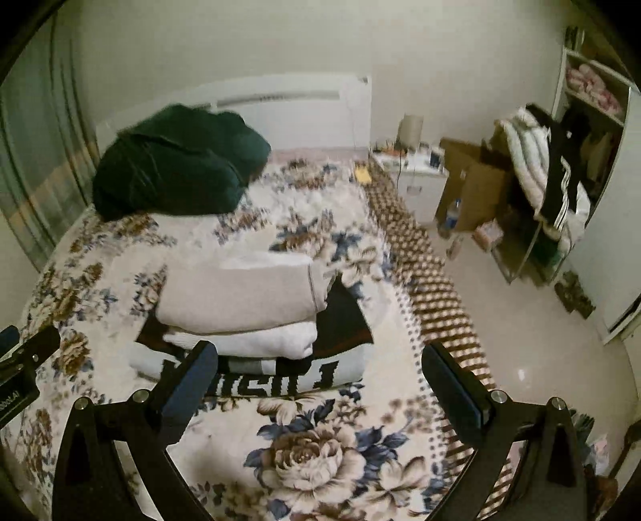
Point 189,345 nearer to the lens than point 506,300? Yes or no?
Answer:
yes
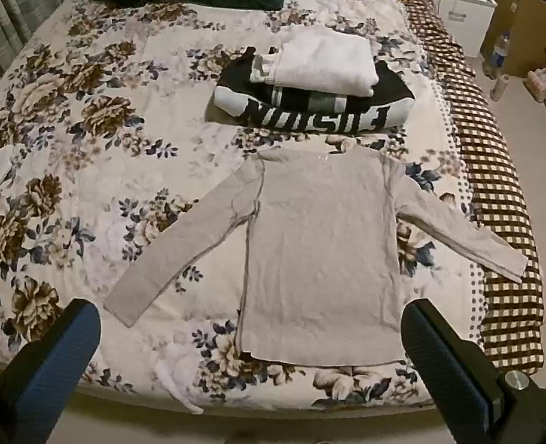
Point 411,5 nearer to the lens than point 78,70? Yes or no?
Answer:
no
